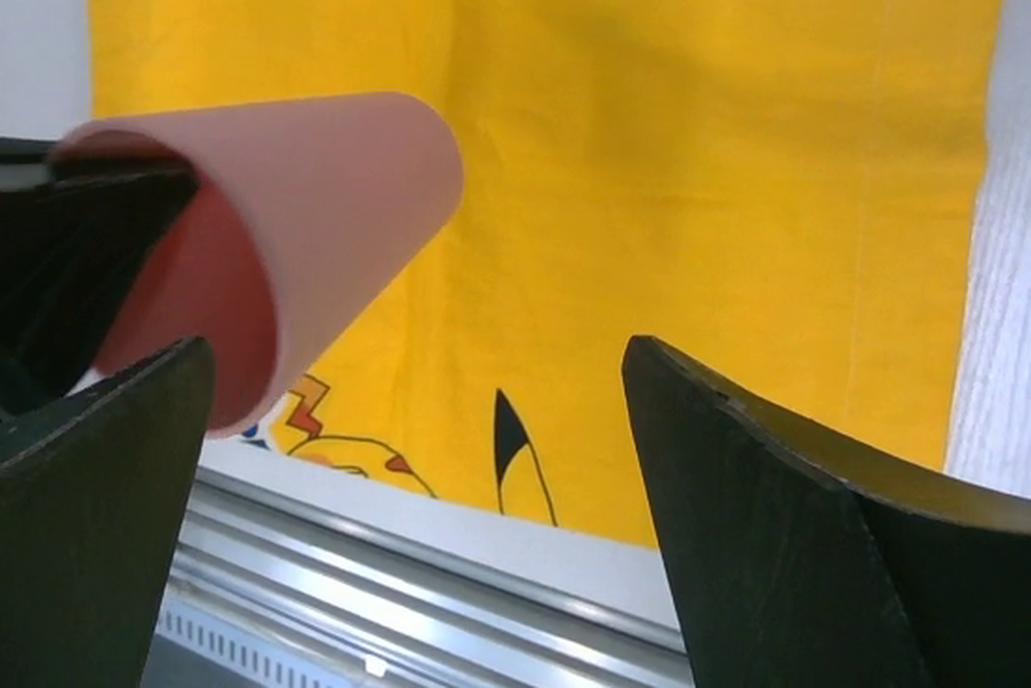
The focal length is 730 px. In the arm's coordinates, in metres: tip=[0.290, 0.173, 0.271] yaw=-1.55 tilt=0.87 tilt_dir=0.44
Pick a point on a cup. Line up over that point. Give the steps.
Cup: at (288, 232)
Going straight down, the gripper lands at: (638, 242)
Error right in the picture: about -0.039 m
Error up in the picture: about 0.021 m
Picture right, in the arm's axes = (cos(yaw), sin(yaw)) = (cos(-1.55), sin(-1.55)) = (0.021, -1.000)
Picture up, in the arm's axes = (-sin(yaw), cos(yaw)) = (1.000, 0.021)
Move = error right * picture right + error up * picture up = -0.039 * (0.021, -1.000) + 0.021 * (1.000, 0.021) = (0.020, 0.039) m
Goal = tip + move = (0.290, 0.173) + (0.020, 0.039) = (0.310, 0.212) m
Distance to move = sqrt(0.020^2 + 0.039^2) = 0.044 m
Lined up already (within 0.02 m)? 0.044 >= 0.02, so no
